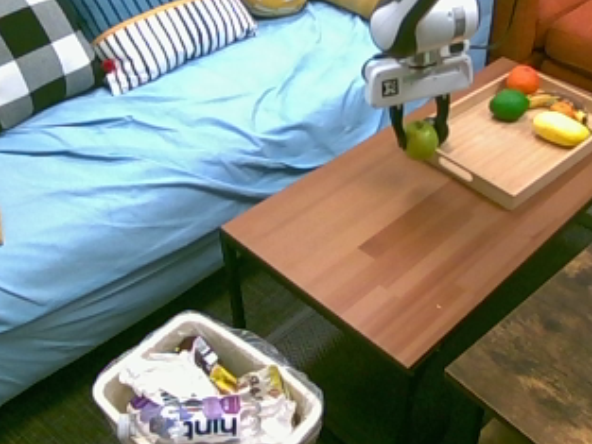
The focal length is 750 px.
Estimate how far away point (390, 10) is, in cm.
113.7
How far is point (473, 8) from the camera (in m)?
1.190
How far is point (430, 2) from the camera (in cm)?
107.3
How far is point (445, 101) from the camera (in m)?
1.380
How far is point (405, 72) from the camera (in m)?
1.318
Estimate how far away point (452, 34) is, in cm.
118.5
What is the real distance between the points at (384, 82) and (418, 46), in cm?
16.8
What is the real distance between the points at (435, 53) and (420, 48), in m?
0.140
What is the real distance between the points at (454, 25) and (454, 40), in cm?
3.0
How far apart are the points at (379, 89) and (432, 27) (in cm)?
19.5
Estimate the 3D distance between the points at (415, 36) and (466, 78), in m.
0.256
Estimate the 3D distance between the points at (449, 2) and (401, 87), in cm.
20.7
